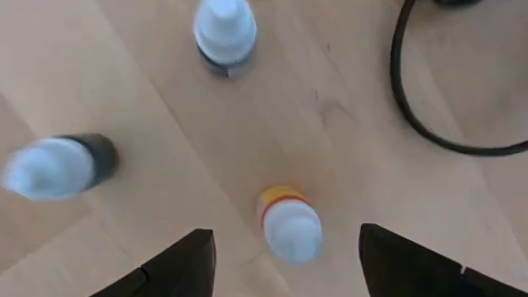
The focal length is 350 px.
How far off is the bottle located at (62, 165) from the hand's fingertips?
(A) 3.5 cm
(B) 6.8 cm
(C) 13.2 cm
B
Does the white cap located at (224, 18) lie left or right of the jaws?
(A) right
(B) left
B
